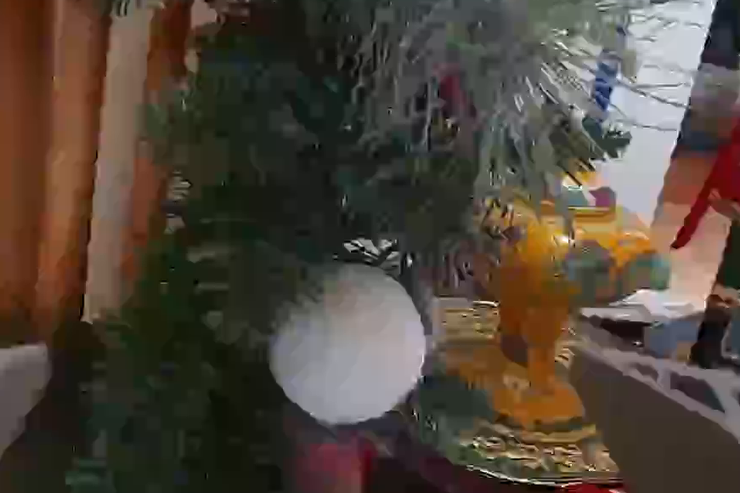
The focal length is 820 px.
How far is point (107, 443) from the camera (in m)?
0.280
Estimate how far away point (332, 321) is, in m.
0.340
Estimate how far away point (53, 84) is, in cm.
35.1
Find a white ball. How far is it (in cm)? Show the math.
Location: (347, 343)
Edge pixels: (294, 403), (406, 291)
Size in pixels = sqrt((406 - 294)^2 + (403 - 291)^2) = 158 px
True size: about 6.7 cm
Depth = focal length * true size / size in pixels = 820 * 6.7 / 158 = 34.8 cm
